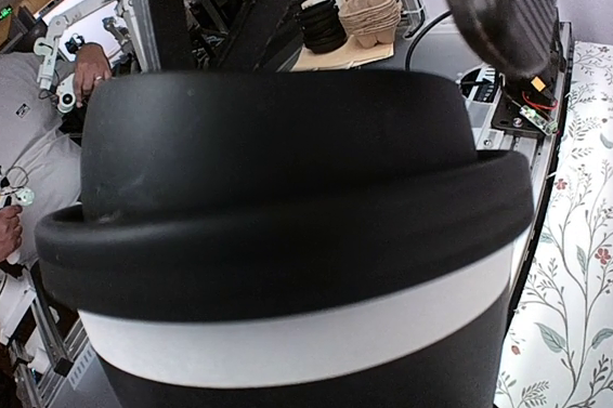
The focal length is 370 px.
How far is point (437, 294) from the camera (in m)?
0.045
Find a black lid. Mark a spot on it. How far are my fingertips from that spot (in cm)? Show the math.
Where the fingertips would meet: pixel (330, 403), depth ≈ 9.3 cm
Black lid: pixel (262, 195), depth ≈ 4.2 cm
Ahead = object depth - fingertip depth = 4.2 - 9.3 = -5.1 cm
Right of the fingertips ≈ -0.8 cm
Down from the fingertips ≈ -5.5 cm
Distance = sqrt(ahead^2 + right^2 + down^2) = sqrt((-5.1)^2 + (-0.8)^2 + (-5.5)^2) = 7.5 cm
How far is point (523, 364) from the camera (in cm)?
25.0
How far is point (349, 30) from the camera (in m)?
0.618
